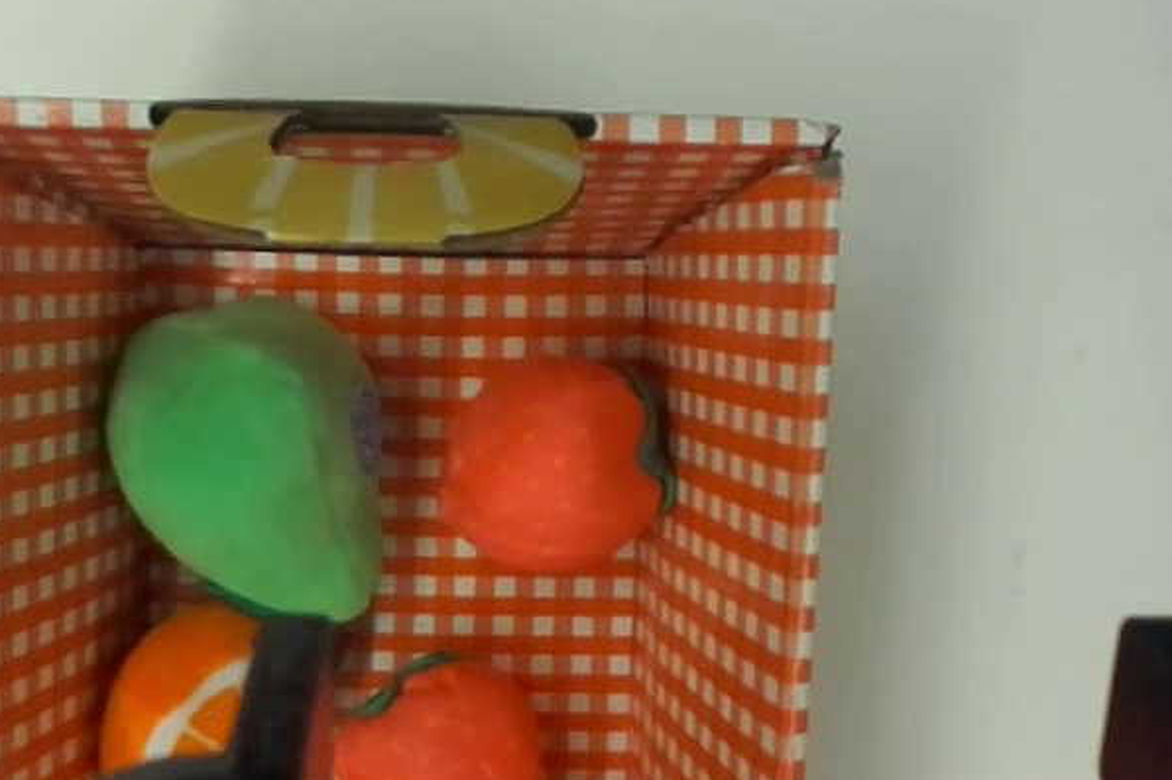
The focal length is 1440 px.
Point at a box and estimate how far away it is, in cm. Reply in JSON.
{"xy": [744, 553], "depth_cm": 30.8}
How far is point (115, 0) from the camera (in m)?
0.37
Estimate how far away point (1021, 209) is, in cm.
37.2
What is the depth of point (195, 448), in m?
0.32
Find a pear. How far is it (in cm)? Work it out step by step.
Location: (246, 446)
Edge pixels: (239, 302), (248, 612)
Size in the image = √((248 - 239)² + (612 - 302)²) = 310 px
Real size ≈ 7.4 cm
Depth = focal length · real size / size in the image = 1440 · 7.4 / 310 = 34.4 cm
